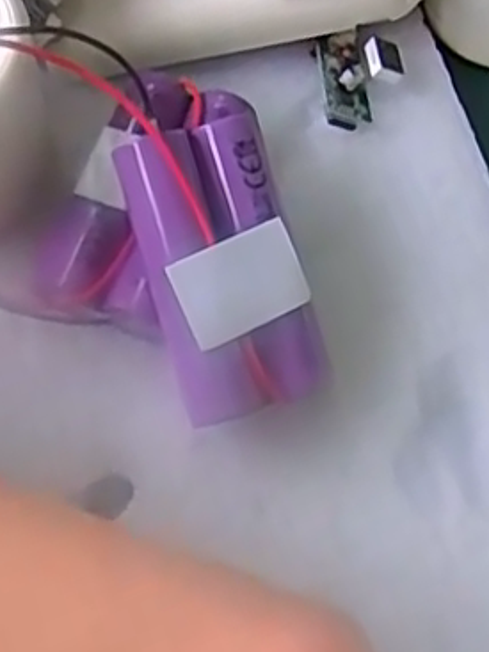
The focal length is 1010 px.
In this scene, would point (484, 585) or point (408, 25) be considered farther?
point (408, 25)

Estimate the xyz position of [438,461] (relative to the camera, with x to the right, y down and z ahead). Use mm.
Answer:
(45, 31, 240)

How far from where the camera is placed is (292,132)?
0.273m

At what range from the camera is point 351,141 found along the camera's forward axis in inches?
10.66

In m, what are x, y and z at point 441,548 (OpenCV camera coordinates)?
(0.044, 0.050, 0.232)

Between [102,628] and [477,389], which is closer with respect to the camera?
[102,628]

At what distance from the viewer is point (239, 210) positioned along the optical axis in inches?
9.06

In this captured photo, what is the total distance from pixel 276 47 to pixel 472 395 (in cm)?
10.9

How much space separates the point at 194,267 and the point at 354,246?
5.9cm

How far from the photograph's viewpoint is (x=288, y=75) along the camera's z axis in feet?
0.914

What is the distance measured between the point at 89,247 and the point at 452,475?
0.332 ft

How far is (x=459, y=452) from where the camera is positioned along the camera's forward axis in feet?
0.792

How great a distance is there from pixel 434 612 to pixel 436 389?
52 millimetres

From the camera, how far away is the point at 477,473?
23.9 centimetres

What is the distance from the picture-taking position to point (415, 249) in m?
0.263

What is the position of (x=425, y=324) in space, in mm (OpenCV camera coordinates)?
(46, -1, 255)

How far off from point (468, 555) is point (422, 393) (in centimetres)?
3.9

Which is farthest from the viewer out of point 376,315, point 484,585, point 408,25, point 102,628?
point 408,25

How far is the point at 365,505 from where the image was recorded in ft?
0.772

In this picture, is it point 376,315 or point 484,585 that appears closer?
point 484,585

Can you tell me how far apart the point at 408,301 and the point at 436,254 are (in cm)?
1.6

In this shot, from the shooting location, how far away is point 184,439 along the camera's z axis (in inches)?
9.49

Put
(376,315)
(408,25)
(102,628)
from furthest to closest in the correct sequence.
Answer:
1. (408,25)
2. (376,315)
3. (102,628)
